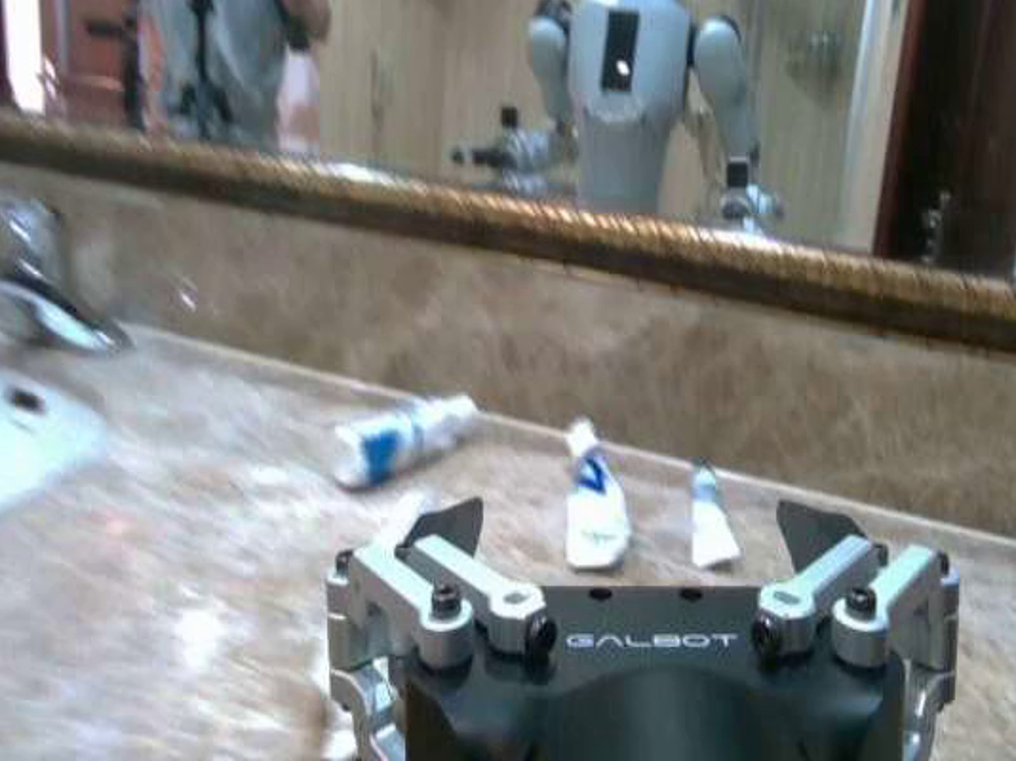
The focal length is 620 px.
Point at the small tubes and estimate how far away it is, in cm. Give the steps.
Pixel: (596, 495)
Edge pixels: (567, 494), (625, 494)
Apparent size = 625 - 567 = 58 px
Actual size: about 4.8 cm
Distance = focal length * actual size / apparent size = 620 * 4.8 / 58 = 51.3 cm
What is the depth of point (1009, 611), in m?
0.476
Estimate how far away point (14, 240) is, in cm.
63.7
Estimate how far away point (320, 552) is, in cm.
42.8
